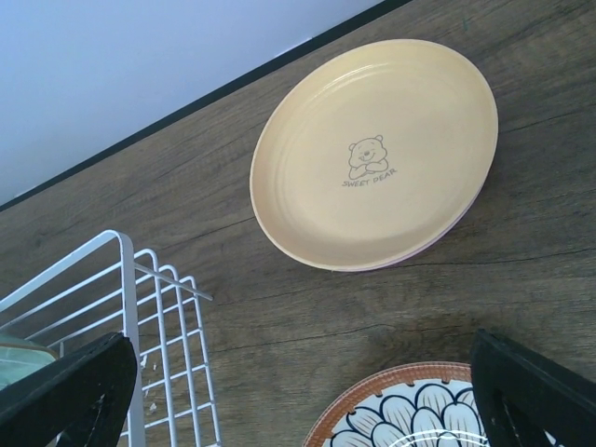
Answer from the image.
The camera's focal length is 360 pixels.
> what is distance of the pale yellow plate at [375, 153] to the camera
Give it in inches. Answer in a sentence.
The pale yellow plate at [375, 153] has a depth from the camera of 11.8 in.
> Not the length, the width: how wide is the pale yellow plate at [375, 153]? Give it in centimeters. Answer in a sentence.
From the image, the width of the pale yellow plate at [375, 153] is estimated at 19.4 cm.
